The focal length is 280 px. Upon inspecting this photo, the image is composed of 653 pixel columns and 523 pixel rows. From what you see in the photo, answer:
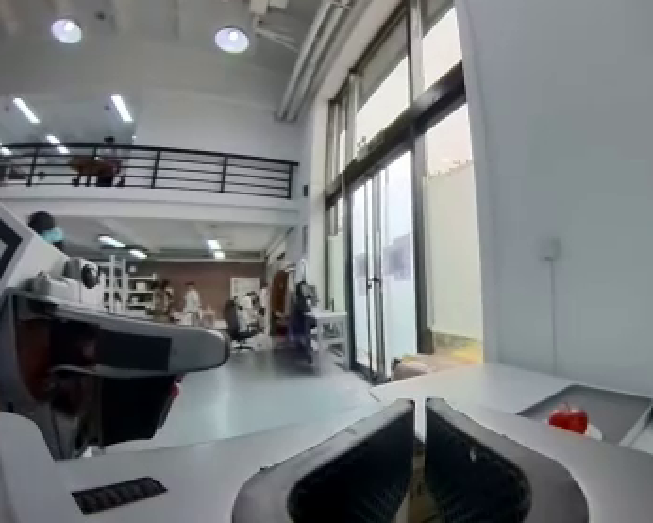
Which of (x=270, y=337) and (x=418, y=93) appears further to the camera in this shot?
(x=270, y=337)

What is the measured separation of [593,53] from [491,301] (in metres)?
1.16

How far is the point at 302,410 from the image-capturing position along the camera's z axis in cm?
262.1

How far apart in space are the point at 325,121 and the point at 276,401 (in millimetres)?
4486

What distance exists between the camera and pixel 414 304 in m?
2.22

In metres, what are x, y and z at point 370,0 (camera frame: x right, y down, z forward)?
(0.313, -3.221, 2.818)

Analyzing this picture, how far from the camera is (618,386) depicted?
573 millimetres

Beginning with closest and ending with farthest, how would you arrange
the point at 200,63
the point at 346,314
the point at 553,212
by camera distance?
the point at 553,212 → the point at 346,314 → the point at 200,63

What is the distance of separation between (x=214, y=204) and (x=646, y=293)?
5.83 metres

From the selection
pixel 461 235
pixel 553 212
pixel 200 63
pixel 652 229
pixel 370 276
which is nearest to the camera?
pixel 652 229

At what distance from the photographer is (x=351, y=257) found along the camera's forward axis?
368.0cm

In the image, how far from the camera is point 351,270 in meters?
3.67

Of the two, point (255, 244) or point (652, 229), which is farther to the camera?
point (255, 244)

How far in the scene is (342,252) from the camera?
12.698 ft

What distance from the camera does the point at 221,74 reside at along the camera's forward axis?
508.3 centimetres

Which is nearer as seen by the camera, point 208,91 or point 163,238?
point 208,91

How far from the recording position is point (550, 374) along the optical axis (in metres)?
0.84

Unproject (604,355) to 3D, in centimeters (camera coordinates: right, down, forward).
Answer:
(90.8, 33.6, 63.3)

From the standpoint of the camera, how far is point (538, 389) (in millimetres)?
674

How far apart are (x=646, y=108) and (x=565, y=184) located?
1.342 feet

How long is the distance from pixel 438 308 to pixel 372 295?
1.03 metres

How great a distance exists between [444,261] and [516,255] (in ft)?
3.15

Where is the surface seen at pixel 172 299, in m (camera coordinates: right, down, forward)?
(-3.202, 0.754, 5.934)
